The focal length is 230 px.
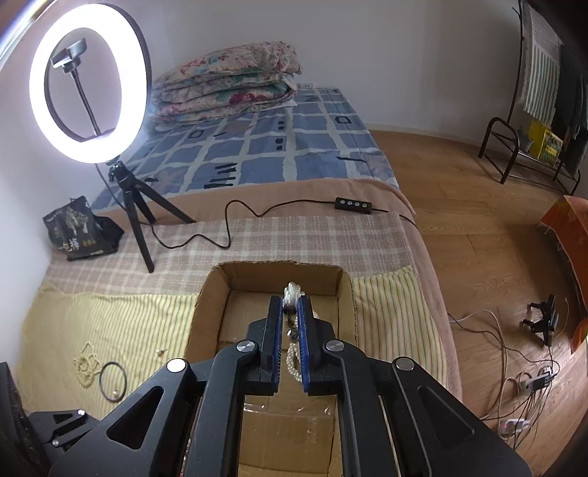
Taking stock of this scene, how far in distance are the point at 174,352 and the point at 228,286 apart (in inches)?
5.09

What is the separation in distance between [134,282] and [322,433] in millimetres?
390

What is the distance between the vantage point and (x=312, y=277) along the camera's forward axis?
0.904ft

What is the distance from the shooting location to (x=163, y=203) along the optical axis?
0.370 metres

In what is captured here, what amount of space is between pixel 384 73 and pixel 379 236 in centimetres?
132.5

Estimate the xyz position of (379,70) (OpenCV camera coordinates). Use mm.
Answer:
(555, -1079, 1015)

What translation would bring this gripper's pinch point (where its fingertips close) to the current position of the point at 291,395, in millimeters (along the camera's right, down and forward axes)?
(1, 140, 91)

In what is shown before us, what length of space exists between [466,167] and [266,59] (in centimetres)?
128.8

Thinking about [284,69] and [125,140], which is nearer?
[125,140]

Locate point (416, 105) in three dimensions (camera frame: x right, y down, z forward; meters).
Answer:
(0.870, -0.950, 1.157)

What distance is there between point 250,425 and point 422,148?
156.8 cm

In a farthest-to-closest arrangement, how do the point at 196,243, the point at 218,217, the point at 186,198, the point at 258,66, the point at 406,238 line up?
the point at 258,66 → the point at 186,198 → the point at 218,217 → the point at 196,243 → the point at 406,238

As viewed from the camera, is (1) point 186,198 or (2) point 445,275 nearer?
(1) point 186,198

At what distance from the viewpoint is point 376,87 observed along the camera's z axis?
3.656ft

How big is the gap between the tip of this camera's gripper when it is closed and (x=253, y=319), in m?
0.176

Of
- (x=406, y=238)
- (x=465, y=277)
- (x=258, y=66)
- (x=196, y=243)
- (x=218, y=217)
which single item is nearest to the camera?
(x=406, y=238)

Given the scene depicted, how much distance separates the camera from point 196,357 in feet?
0.720

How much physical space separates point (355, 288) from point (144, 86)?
14.49 inches

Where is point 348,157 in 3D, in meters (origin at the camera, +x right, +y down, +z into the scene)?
(0.156, -0.229, 0.557)

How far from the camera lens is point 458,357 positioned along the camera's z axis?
0.463 metres

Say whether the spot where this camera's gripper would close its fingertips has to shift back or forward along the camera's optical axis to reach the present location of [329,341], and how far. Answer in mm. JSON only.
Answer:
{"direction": "back", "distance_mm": 51}

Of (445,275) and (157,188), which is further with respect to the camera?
(445,275)

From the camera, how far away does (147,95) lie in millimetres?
176

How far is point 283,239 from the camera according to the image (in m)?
0.376

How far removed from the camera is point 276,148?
0.623m

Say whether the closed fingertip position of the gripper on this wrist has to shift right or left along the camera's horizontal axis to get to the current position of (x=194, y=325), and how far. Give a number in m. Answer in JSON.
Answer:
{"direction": "left", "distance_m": 0.108}

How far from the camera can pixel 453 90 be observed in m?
0.982
